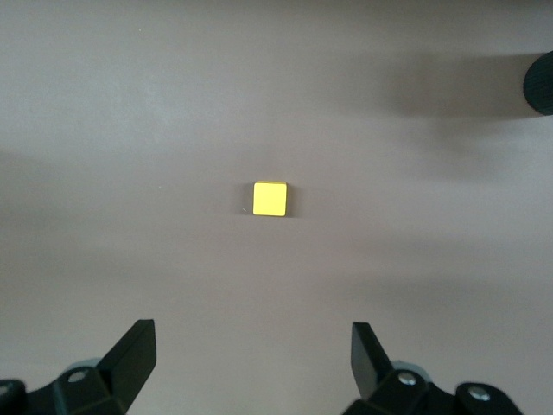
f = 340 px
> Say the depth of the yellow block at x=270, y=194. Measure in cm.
Somewhere near 51.4 cm.
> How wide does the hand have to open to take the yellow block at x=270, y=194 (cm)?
Around 5.1 cm across.
